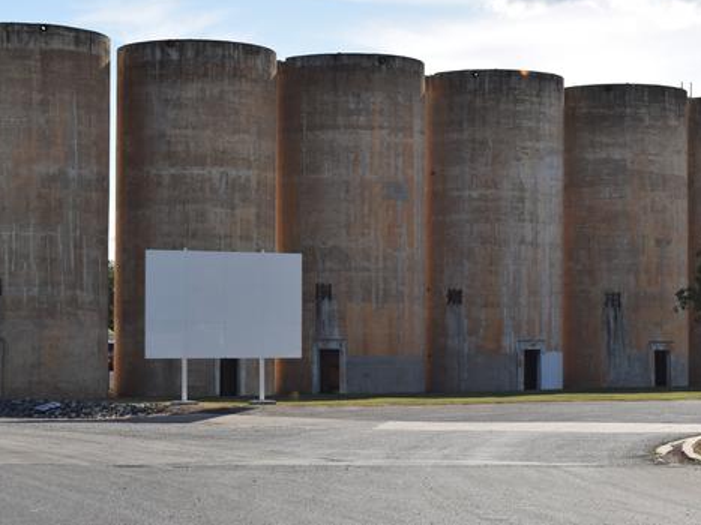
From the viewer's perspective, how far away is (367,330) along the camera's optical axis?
6432 cm

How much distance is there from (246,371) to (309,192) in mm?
8712

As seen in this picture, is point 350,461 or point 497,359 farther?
point 497,359

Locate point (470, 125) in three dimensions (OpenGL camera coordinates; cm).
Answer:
(559, 640, -6820)

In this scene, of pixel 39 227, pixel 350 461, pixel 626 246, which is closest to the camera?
pixel 350 461

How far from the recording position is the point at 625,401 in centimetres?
5258

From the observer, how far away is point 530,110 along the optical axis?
68760mm

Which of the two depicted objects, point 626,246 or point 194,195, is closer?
point 194,195

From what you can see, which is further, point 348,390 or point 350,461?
point 348,390

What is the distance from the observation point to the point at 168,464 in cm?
2617

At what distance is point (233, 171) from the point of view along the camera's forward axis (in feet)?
201

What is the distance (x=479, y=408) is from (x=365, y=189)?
63.4 feet

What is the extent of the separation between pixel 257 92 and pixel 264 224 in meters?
5.63

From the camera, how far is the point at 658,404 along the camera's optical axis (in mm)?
50127

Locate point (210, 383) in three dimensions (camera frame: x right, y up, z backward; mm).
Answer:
(-5728, -4960, -60329)

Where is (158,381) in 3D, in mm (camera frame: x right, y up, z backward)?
(-7958, -4944, -60937)

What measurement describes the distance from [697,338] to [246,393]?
27.9 metres

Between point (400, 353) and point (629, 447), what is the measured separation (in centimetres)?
3477

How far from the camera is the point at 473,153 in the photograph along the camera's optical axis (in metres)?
68.0

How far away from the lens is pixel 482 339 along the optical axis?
67715mm

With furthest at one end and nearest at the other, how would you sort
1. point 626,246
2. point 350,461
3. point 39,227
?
1. point 626,246
2. point 39,227
3. point 350,461

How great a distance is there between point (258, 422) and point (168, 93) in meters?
24.0

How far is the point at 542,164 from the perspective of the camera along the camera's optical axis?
226ft
